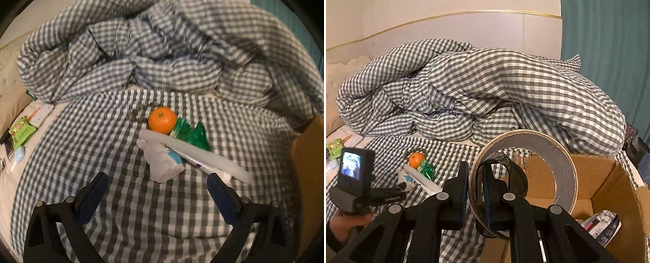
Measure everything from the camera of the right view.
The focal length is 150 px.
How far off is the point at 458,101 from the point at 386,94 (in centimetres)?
33.3

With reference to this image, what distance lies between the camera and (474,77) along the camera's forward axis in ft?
1.40

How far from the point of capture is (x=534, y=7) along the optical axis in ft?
2.96

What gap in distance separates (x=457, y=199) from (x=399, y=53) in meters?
0.62

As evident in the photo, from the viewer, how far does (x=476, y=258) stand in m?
0.23

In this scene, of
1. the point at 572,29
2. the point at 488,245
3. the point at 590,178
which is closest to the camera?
the point at 488,245

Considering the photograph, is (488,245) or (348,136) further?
(348,136)

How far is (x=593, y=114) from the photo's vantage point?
0.29 metres

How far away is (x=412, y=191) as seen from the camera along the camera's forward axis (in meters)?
0.38

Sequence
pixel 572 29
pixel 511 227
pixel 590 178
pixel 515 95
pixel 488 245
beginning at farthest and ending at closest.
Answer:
1. pixel 572 29
2. pixel 515 95
3. pixel 590 178
4. pixel 488 245
5. pixel 511 227

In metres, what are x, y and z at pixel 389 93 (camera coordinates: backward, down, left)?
(-0.537, -0.159, 0.408)

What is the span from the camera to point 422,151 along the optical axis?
1.723 feet

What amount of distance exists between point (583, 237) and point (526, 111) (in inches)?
15.40

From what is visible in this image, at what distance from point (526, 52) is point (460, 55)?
3.045 feet

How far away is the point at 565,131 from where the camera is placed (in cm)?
33.7

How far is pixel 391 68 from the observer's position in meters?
0.47

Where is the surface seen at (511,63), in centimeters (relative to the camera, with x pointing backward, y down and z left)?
(-35.3, -16.6, -5.9)

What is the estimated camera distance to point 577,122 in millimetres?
292

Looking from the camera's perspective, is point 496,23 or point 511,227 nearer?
point 511,227

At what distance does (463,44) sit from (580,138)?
57.7 cm

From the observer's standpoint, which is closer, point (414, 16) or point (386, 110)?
point (386, 110)

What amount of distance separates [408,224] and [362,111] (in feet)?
2.24

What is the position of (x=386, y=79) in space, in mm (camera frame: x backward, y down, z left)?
(-493, -206, 401)
